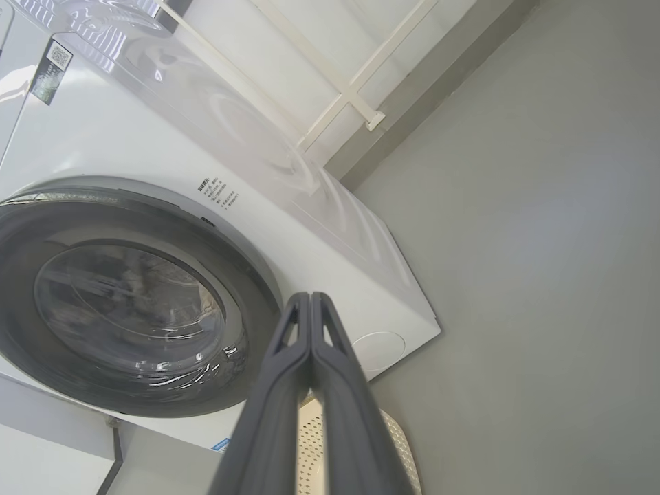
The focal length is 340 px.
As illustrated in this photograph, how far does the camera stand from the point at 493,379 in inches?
20.85

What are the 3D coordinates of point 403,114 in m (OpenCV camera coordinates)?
(0.244, -0.448, 1.199)

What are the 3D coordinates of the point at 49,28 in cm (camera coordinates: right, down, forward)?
(-28.3, -22.3, 32.3)

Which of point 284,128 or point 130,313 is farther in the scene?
point 284,128

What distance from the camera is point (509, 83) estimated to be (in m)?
0.964

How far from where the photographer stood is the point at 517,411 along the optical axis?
47.8 cm

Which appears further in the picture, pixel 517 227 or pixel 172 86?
pixel 517 227

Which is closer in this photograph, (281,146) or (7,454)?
(281,146)

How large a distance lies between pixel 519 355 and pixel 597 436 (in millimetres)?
143

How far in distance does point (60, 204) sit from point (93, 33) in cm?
20.9

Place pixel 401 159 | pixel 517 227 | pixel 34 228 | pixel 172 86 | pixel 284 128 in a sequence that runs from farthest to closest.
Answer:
pixel 284 128, pixel 401 159, pixel 517 227, pixel 172 86, pixel 34 228

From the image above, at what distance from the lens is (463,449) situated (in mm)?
495

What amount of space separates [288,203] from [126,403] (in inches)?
19.49

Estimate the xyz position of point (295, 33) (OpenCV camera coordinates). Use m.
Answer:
(-0.120, -0.713, 1.165)

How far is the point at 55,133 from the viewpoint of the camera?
0.368m

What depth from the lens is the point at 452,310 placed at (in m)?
0.665

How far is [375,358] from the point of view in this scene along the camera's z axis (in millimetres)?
636

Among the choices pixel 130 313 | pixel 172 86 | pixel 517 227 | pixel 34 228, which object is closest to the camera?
pixel 34 228

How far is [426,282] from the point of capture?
763mm

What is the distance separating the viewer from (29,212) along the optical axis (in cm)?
36.2

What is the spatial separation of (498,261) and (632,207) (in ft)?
0.669

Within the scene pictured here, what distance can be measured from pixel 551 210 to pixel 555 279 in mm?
150

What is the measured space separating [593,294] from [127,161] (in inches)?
25.77
